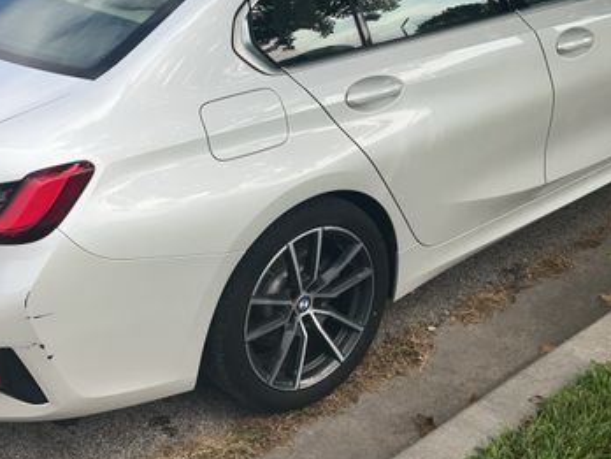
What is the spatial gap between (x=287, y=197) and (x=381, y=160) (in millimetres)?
412

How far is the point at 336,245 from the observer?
10.6 ft

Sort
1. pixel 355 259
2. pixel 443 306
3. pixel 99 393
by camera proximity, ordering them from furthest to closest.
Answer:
pixel 443 306
pixel 355 259
pixel 99 393

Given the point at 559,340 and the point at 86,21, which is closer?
the point at 86,21

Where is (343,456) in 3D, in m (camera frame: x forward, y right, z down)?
(3.17, 0.11, 0.69)

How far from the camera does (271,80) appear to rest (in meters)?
2.98

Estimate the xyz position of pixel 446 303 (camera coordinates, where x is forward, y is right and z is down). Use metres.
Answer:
(4.06, 0.55, 0.29)

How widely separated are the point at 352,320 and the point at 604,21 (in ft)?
5.33

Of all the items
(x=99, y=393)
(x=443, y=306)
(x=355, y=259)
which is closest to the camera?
(x=99, y=393)

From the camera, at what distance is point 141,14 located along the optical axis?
301cm

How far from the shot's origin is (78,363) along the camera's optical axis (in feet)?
8.89

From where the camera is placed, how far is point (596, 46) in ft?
13.0

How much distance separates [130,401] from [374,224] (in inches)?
37.8

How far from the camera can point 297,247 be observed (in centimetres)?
310

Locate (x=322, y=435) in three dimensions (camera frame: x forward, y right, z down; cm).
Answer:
(326, 5, 64)

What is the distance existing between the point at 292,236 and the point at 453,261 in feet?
2.83

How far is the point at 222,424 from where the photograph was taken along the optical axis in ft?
10.8

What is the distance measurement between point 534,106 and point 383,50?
734 mm

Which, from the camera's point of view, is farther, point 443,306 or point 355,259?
point 443,306

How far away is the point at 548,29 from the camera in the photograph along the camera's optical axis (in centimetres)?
380

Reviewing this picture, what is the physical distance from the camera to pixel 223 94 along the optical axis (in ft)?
9.43

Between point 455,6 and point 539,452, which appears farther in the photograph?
point 455,6

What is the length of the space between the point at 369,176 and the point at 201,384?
0.92 m
